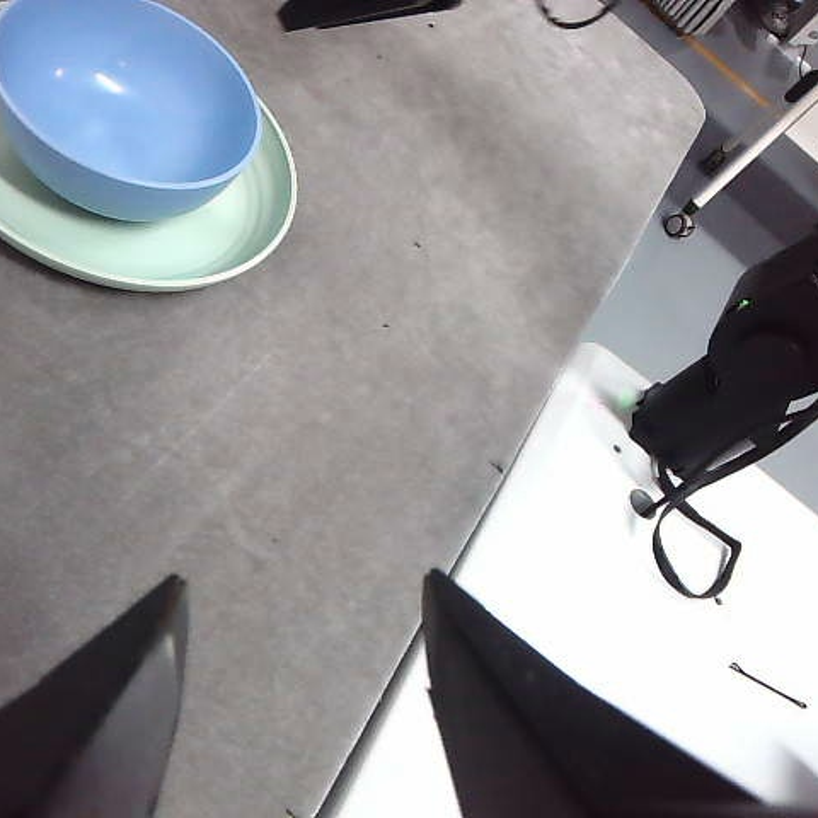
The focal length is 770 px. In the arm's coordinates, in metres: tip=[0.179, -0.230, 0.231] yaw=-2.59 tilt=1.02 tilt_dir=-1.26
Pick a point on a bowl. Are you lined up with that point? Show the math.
Bowl: pixel (121, 106)
Going straight down, the gripper lands at: (108, 803)
Offset right in the picture ≈ -0.047 m
Offset up in the picture ≈ 0.349 m
Picture right, in the arm's axes = (cos(yaw), sin(yaw)) = (cos(-2.59), sin(-2.59)) = (-0.852, -0.524)
Picture up, in the arm's axes = (-sin(yaw), cos(yaw)) = (0.524, -0.852)
Move = offset right × picture right + offset up × picture up = -0.047 × (-0.852, -0.524) + 0.349 × (0.524, -0.852) = (0.223, -0.273) m
Target = tip + move = (0.179, -0.230) + (0.223, -0.273) = (0.402, -0.503) m
Length of the move = √(0.223² + (-0.273)²) = 0.353 m
Lined up (within 0.02 m)? 0.353 ≥ 0.02, so no
